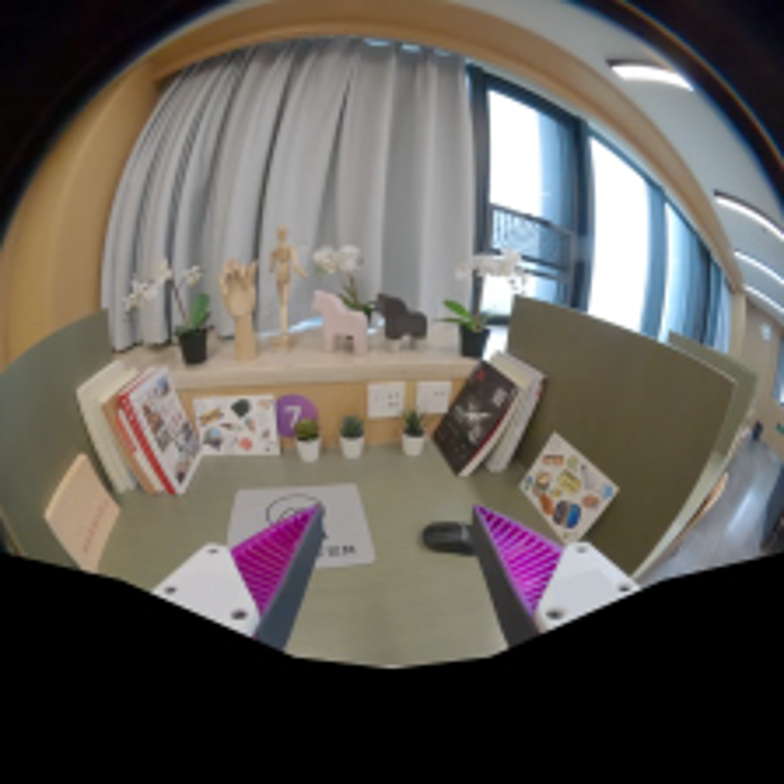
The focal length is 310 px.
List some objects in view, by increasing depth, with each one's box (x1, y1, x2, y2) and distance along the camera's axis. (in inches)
black computer mouse: [424, 522, 476, 556], 18.0 in
book: [119, 368, 203, 494], 18.9 in
book: [518, 434, 620, 542], 20.2 in
white orchid plant: [122, 259, 210, 336], 20.3 in
book: [486, 354, 546, 472], 23.0 in
wooden mannequin figure: [220, 259, 259, 360], 23.4 in
white orchid plant: [441, 248, 528, 332], 23.9 in
book: [192, 396, 280, 455], 25.4 in
small potted plant: [294, 420, 322, 462], 26.1 in
book: [434, 360, 518, 476], 26.3 in
purple round sign: [276, 396, 318, 438], 26.6 in
small potted plant: [340, 416, 364, 458], 27.2 in
wooden mannequin figure: [270, 228, 308, 346], 27.4 in
pink horse figurine: [312, 290, 368, 354], 27.9 in
black horse figurine: [374, 294, 427, 340], 28.3 in
small potted plant: [402, 410, 427, 455], 28.5 in
white orchid plant: [312, 245, 374, 318], 28.7 in

